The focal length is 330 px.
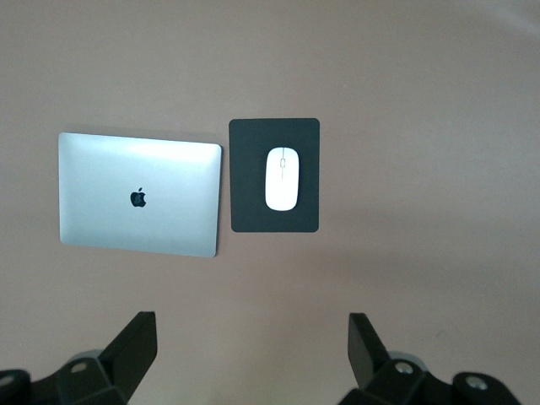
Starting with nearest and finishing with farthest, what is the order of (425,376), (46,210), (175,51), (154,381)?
1. (425,376)
2. (175,51)
3. (46,210)
4. (154,381)

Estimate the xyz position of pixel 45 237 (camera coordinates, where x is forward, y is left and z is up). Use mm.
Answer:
(632, 442, -61)

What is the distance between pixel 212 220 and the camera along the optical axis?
610 millimetres

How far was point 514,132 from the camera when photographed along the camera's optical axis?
577 millimetres

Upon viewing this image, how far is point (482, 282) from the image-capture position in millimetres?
616

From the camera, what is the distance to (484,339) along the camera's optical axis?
63.2cm

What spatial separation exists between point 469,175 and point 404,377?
1.949ft

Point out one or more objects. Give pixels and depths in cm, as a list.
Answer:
- closed silver laptop (139,205): 61.1 cm
- mouse (283,179): 58.8 cm

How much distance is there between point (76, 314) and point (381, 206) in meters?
0.64

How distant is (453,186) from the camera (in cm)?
59.4

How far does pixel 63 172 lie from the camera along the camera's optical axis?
23.92 inches

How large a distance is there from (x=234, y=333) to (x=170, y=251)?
20.7cm

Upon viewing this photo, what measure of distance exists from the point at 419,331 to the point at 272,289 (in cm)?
30.0

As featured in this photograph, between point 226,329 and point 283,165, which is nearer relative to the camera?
point 283,165

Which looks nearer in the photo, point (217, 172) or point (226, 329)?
point (217, 172)

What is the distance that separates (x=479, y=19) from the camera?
55.5 cm

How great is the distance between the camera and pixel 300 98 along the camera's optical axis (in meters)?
0.58

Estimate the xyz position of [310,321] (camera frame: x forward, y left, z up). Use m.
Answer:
(0.638, -0.075, -0.225)
